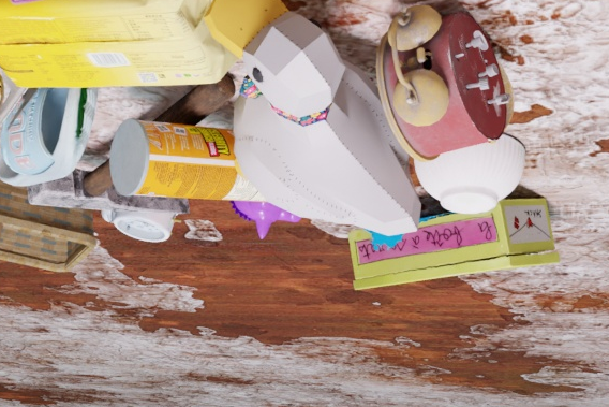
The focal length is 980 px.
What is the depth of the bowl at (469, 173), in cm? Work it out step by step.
Endpoints: (418, 180), (525, 150)
Physical size ≈ 11.9 cm
Size in the image = sqrt((525 - 418)^2 + (180 - 150)^2) = 111 px
Depth = focal length * physical size / size in the image = 980 * 11.9 / 111 = 105.1 cm
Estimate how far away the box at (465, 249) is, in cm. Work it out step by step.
Endpoints: (351, 256), (551, 228)
Physical size ≈ 24.4 cm
Size in the image = sqrt((551 - 351)^2 + (256 - 228)^2) = 202 px
Depth = focal length * physical size / size in the image = 980 * 24.4 / 202 = 118.4 cm
